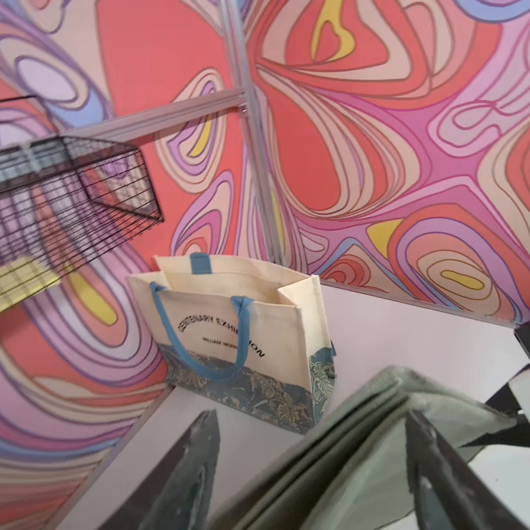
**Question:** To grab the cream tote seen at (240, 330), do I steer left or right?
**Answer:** left

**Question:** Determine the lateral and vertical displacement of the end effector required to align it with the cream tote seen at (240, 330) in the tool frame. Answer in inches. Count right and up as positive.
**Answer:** (-3.8, -7.5)

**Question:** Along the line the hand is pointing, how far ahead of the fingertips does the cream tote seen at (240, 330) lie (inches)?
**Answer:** 11.0

